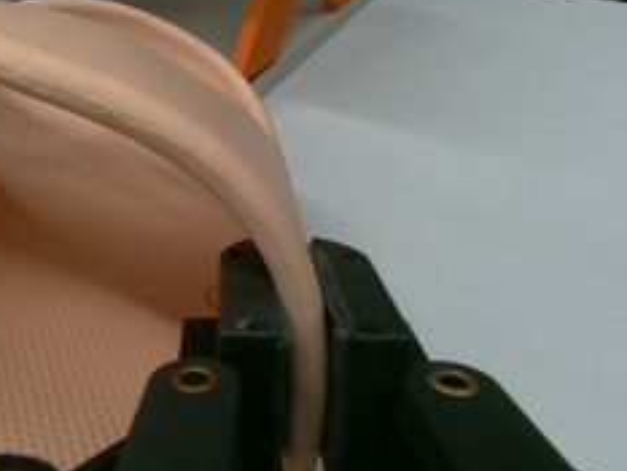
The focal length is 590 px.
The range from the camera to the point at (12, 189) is 5 in.
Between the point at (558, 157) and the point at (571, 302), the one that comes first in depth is the point at (571, 302).
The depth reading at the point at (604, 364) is 7 in.
